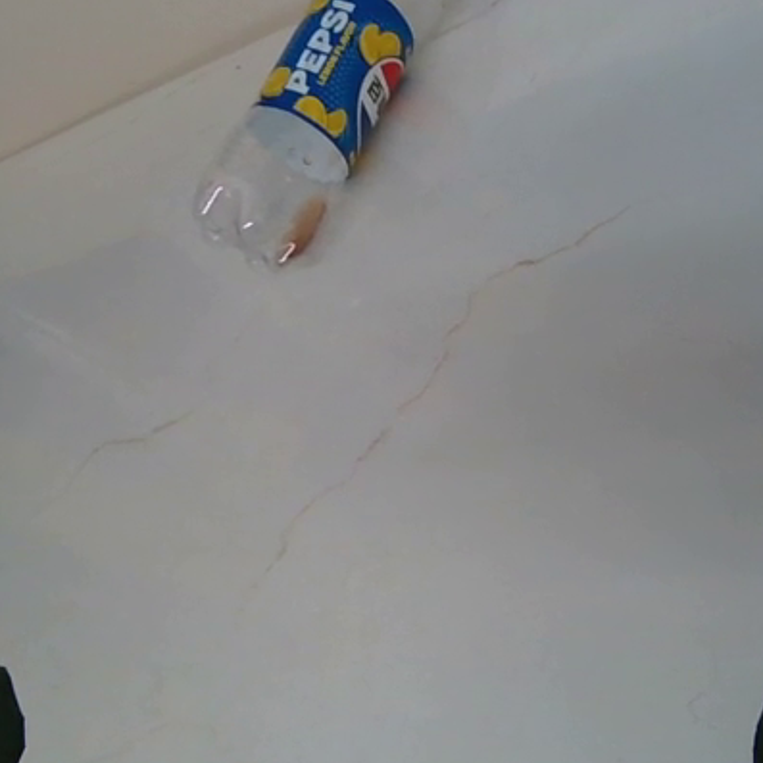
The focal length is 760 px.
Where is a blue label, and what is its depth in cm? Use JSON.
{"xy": [335, 77], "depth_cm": 35.6}
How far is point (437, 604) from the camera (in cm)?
27.9
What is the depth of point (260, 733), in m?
0.298
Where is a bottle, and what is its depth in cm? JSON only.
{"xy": [279, 170], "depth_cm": 35.4}
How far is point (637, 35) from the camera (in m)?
0.334
